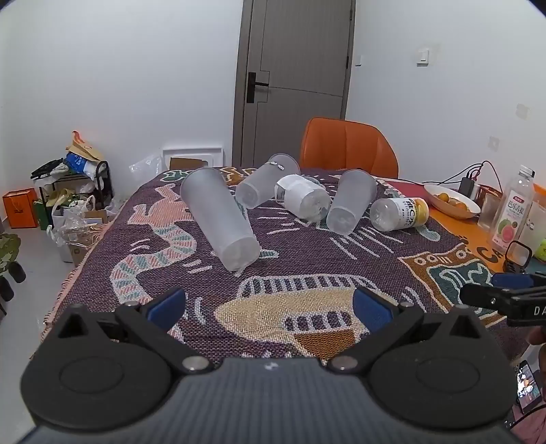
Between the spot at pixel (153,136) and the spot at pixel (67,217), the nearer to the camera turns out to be the spot at pixel (67,217).
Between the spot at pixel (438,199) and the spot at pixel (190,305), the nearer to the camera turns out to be the spot at pixel (190,305).
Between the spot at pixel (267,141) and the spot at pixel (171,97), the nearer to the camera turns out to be the spot at pixel (171,97).
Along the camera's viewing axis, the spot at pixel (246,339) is 9.2 in out.
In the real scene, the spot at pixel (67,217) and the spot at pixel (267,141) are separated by 56.9 in, point to point.
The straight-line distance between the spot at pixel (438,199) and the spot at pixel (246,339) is 24.6 in.
